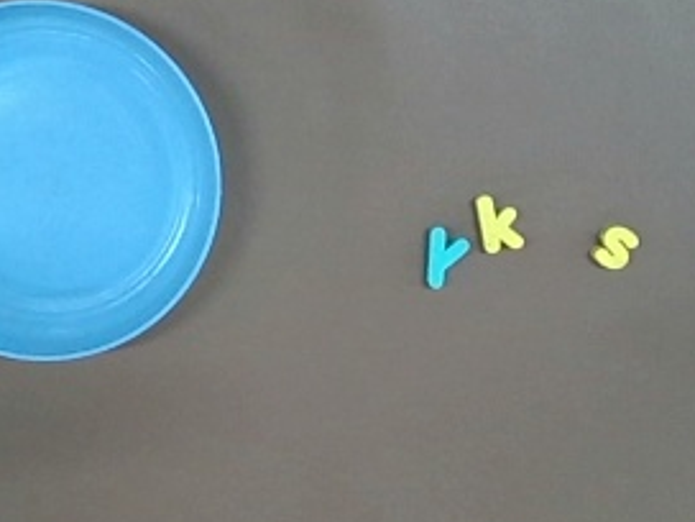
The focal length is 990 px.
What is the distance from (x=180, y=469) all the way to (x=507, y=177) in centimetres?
25.5

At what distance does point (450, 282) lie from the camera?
1.902 feet

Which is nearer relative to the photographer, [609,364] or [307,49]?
[307,49]

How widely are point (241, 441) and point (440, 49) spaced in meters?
0.253

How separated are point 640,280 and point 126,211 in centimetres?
29.7

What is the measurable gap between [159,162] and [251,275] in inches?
3.27

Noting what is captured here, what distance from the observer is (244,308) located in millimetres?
571

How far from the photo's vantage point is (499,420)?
0.599 metres

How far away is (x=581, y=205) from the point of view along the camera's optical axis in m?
0.578

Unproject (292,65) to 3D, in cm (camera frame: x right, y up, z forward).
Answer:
(-3.1, 10.9, 54.7)

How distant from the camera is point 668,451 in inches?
24.12

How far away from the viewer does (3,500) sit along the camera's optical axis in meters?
0.581

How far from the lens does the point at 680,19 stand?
0.562 m

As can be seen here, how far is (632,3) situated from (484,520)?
311 mm

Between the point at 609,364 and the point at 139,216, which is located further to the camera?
the point at 609,364

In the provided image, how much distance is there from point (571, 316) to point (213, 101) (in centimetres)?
24.0

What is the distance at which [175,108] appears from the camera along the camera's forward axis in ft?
1.756

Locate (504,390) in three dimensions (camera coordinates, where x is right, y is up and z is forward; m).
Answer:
(0.090, -0.074, 0.596)

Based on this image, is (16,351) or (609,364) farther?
(609,364)

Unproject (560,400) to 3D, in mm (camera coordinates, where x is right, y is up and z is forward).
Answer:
(123, -81, 600)

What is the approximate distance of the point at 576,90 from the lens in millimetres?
565
